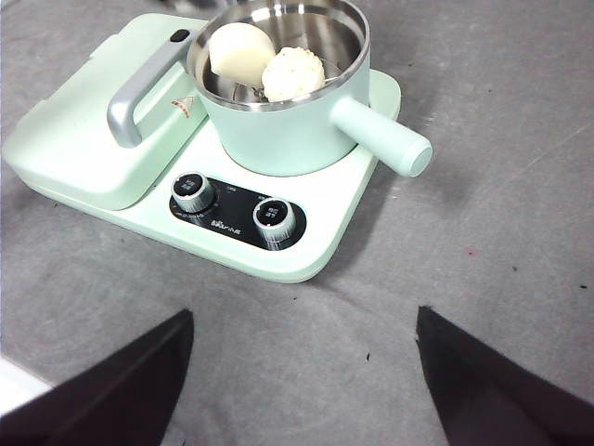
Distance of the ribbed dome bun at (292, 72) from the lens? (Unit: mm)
The depth is 344 mm.
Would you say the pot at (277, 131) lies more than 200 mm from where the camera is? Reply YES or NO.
YES
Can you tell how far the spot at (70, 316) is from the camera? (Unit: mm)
Somewhere near 400 mm.
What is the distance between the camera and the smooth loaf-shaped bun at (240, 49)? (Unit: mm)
Approximately 362 mm.
